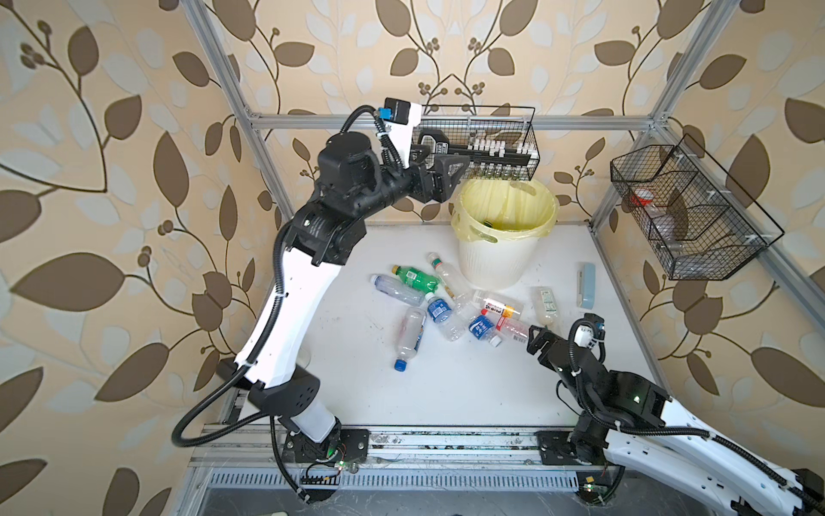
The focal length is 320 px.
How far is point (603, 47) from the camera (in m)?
0.794
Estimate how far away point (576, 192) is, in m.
1.147
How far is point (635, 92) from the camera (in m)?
0.878
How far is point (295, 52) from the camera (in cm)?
81.2
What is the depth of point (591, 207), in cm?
119.8
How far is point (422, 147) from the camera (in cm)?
55.3
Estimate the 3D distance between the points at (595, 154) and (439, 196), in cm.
80.0
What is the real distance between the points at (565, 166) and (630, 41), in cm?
36.2
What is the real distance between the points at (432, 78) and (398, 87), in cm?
9.7
